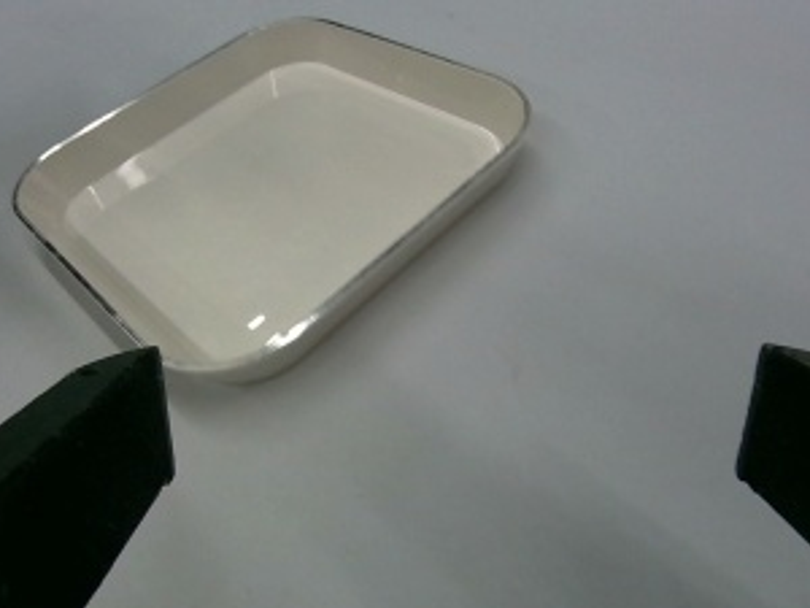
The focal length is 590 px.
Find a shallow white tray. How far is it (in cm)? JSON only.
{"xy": [247, 195], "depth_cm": 21.6}
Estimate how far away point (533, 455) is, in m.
0.14
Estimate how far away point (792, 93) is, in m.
0.21
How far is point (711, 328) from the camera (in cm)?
15.5
